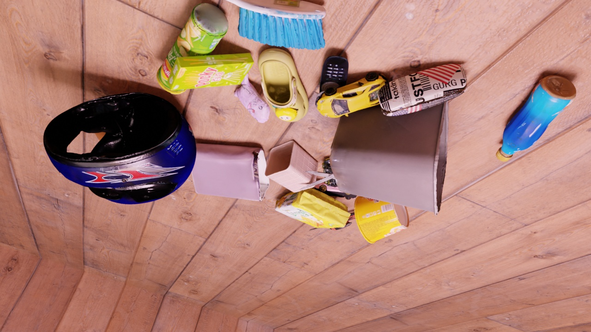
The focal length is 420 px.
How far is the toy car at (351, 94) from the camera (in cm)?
86.1
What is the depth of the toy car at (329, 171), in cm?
113.0
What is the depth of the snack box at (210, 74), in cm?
84.4
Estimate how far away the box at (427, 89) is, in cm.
81.3
